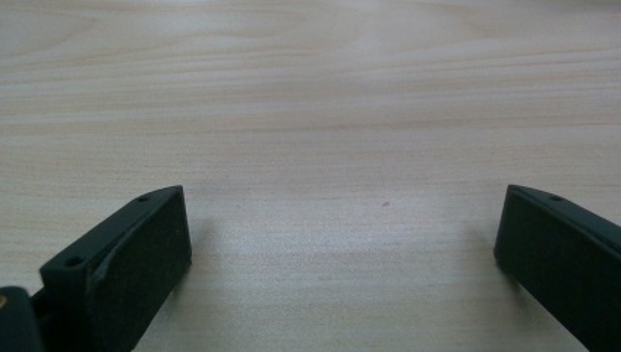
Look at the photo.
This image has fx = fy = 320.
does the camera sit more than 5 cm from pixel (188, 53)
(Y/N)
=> Y.
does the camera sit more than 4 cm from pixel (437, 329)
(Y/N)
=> Y.
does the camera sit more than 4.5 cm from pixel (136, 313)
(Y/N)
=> Y.
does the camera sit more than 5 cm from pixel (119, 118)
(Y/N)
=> Y.
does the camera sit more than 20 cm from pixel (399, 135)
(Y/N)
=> N.
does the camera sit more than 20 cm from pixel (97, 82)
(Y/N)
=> N.
